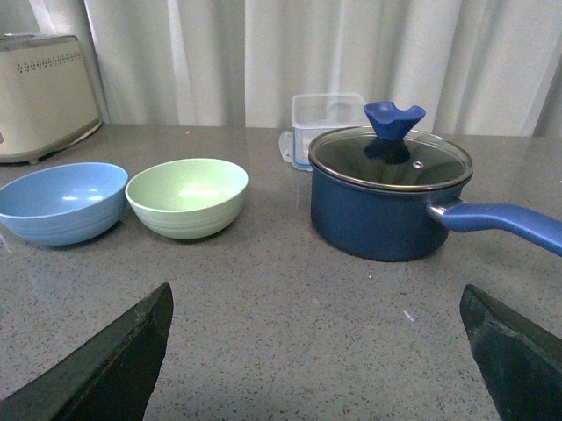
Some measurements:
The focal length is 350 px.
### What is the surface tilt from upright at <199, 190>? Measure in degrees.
41

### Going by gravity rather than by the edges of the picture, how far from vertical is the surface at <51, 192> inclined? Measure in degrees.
33

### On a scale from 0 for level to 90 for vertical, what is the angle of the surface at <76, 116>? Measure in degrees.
89

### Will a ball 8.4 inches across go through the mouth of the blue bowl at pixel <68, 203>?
No.

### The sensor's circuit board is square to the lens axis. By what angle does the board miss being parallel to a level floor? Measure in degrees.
60

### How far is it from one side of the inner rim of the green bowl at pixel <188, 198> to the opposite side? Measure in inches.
5.1

